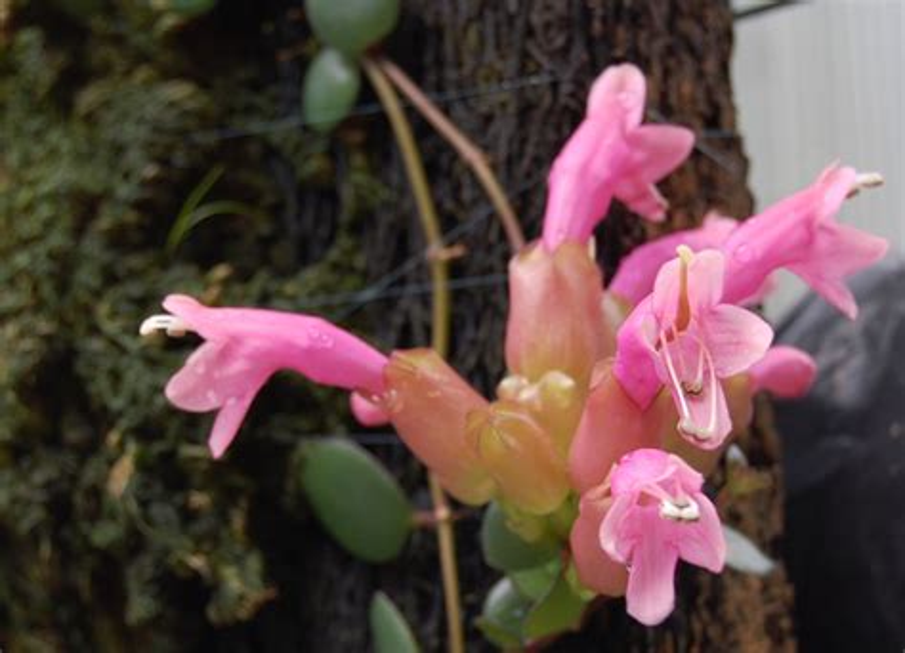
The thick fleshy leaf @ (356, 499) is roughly 0.010 m across.
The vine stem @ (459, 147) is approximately 0.002 m in width.
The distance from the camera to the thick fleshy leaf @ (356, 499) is 0.225 m.
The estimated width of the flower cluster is 0.068 m.
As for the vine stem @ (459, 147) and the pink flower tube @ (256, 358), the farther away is the vine stem.
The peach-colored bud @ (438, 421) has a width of 0.009 m.
